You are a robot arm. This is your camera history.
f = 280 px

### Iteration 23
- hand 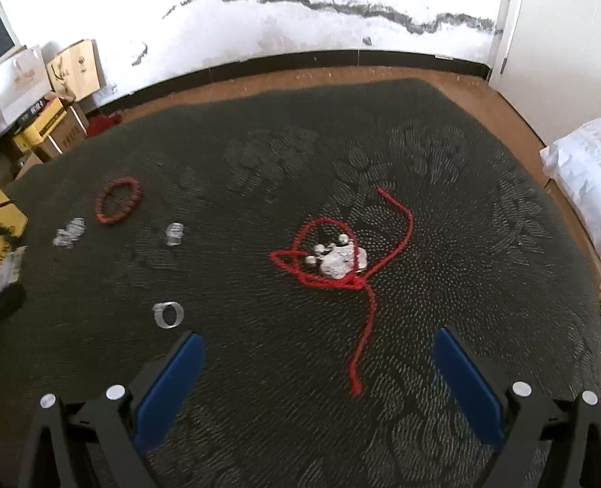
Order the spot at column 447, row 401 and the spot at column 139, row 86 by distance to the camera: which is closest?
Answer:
The spot at column 447, row 401.
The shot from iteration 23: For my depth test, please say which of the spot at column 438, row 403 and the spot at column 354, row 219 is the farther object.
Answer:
The spot at column 354, row 219.

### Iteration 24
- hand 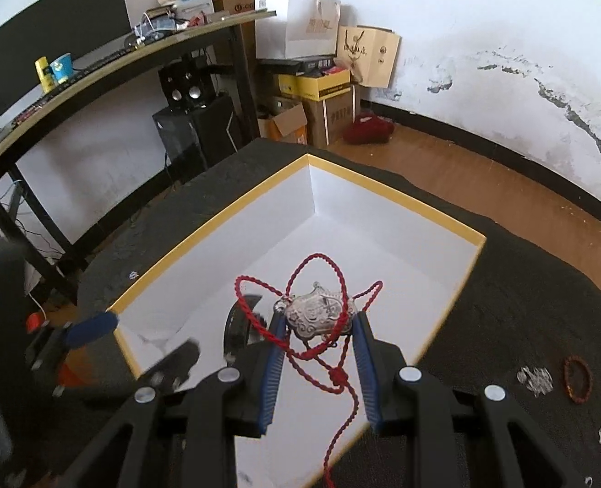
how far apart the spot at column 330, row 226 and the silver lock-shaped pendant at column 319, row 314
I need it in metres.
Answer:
Approx. 0.299 m.
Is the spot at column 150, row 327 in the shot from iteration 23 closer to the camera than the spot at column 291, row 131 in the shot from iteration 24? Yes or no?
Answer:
Yes.
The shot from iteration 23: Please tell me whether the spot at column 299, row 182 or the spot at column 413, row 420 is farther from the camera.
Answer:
The spot at column 299, row 182.

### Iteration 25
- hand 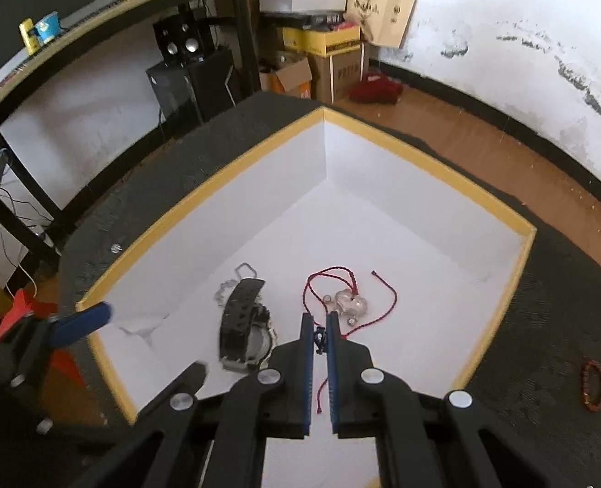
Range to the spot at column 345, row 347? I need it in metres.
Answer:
Approx. 0.094 m.
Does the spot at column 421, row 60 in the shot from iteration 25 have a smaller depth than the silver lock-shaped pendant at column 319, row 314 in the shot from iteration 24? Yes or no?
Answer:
No.
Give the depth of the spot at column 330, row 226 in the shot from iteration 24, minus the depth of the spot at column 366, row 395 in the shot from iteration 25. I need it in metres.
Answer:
0.337 m.

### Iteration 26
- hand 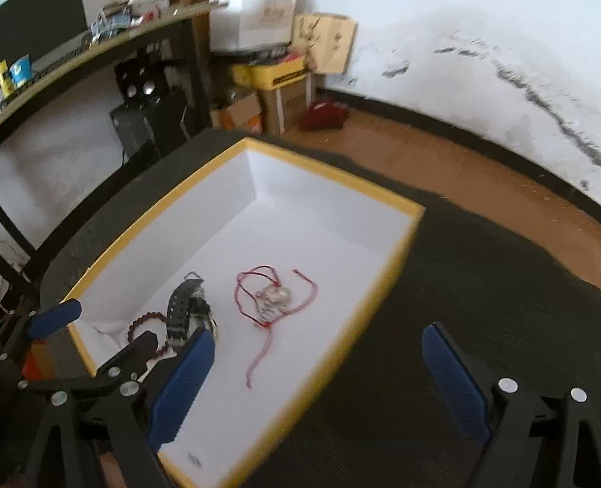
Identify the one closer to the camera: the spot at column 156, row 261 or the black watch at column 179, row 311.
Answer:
The black watch at column 179, row 311.
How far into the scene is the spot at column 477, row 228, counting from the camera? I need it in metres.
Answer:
Approx. 0.372 m.
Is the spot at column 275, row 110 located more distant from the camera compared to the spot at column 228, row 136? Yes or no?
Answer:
Yes.
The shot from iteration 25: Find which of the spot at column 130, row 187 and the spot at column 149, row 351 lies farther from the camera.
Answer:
The spot at column 130, row 187.
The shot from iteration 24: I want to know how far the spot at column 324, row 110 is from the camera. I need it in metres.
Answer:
Approx. 1.254 m.
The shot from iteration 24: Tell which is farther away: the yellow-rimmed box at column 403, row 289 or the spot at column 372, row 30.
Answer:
The spot at column 372, row 30.
